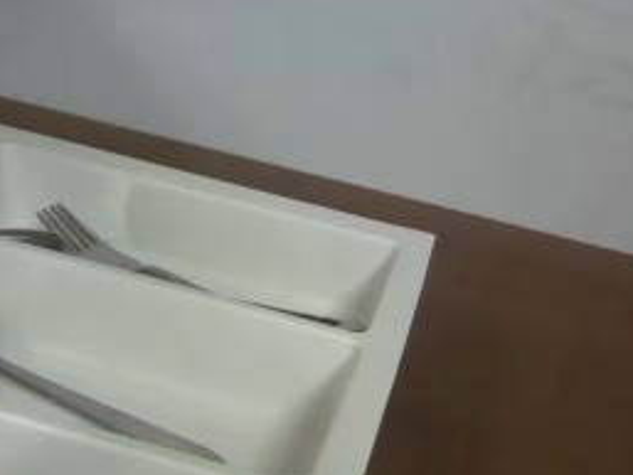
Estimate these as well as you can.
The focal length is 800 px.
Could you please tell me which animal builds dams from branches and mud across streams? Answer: The beaver
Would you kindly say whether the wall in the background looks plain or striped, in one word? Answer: Plain
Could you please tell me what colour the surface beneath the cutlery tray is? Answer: Dark brown
the depth at the pale wall at (592, 18)? [metres] Answer in a sentence. Answer: The z-distance from the camera to the pale wall at (592, 18) is 0.548m.
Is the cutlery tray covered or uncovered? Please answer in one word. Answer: Uncovered
